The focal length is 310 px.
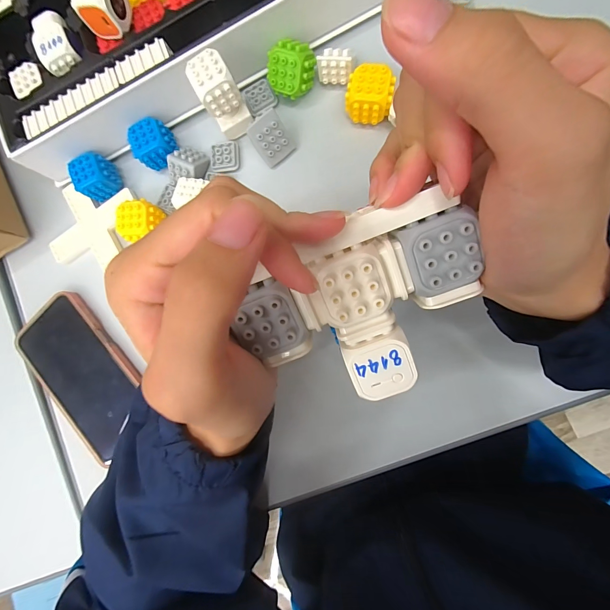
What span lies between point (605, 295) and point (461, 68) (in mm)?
101

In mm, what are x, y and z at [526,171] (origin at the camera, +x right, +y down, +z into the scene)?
(61, -37, 86)

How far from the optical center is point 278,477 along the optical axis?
0.900ft

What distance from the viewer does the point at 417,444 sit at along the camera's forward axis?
10.08 inches

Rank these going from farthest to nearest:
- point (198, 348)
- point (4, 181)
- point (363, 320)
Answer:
point (4, 181)
point (363, 320)
point (198, 348)

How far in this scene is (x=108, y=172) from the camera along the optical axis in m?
0.29

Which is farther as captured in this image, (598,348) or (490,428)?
(490,428)

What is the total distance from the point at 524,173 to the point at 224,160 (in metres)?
0.27

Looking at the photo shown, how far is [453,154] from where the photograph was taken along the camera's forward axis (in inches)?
3.87

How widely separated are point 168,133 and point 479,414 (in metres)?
0.37

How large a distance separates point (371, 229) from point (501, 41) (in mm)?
62

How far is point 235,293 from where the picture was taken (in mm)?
81

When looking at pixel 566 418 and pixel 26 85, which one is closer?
pixel 26 85

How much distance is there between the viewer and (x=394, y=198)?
11.5 cm

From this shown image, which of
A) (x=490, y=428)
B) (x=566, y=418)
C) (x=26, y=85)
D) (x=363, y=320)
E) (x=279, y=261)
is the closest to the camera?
(x=279, y=261)

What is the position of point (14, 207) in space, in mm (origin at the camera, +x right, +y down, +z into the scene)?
(-304, -102, 319)

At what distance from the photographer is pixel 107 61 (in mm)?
262

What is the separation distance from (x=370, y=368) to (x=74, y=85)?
346 mm

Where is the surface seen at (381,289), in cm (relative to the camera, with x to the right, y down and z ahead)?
(3.2, -0.7, 12.9)

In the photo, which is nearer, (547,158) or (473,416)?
(547,158)

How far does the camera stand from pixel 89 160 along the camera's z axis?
11.13 inches

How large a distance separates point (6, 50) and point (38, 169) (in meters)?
0.12

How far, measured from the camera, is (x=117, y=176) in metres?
0.30
